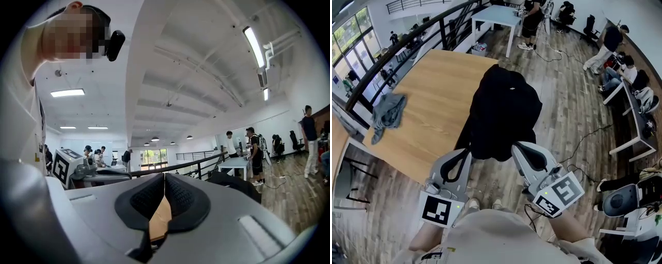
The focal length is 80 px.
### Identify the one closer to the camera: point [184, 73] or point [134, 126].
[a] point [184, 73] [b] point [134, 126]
[a]

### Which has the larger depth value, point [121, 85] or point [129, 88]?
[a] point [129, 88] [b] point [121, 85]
[b]

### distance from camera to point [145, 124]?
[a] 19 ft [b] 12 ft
[a]

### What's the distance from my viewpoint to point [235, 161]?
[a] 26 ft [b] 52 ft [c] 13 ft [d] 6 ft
[d]

